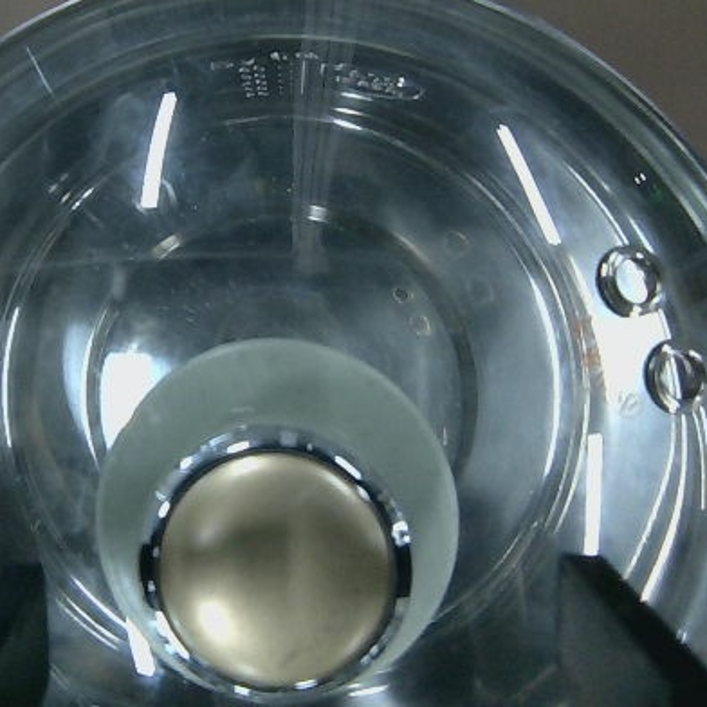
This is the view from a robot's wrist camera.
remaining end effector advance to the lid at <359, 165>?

The lid at <359, 165> lies ahead of the gripper tips, along the gripper axis, by 114 millimetres.

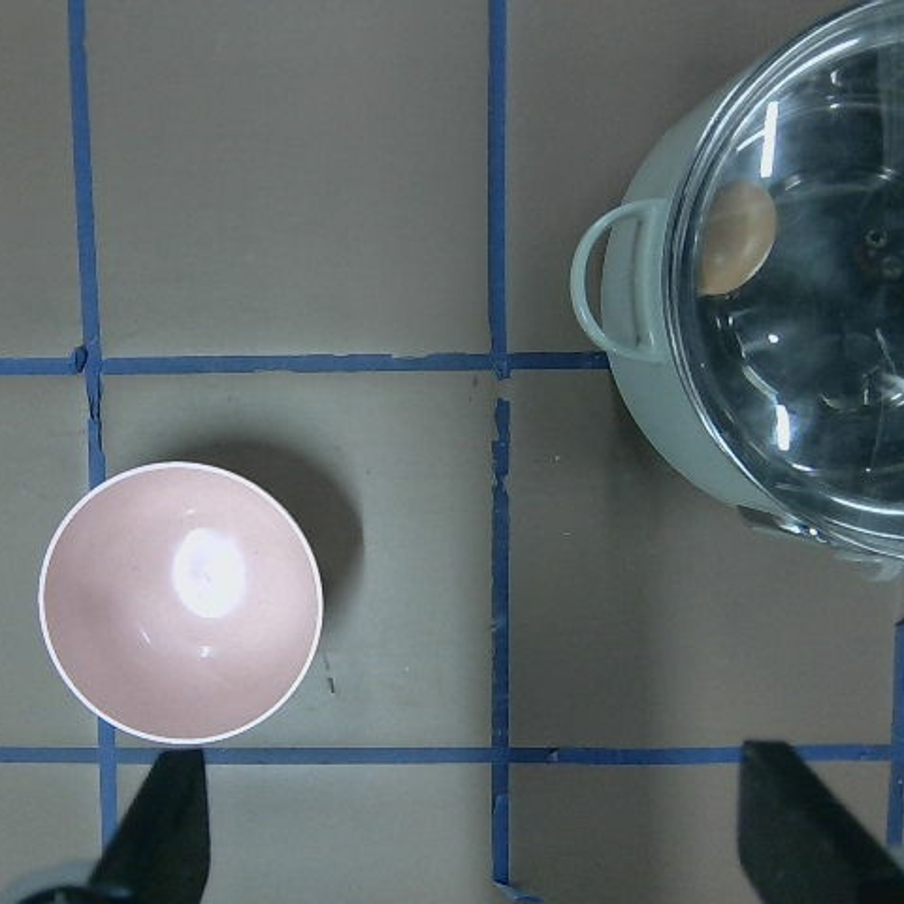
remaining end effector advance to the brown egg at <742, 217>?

The brown egg at <742, 217> lies ahead of the gripper tips, along the gripper axis, by 287 millimetres.

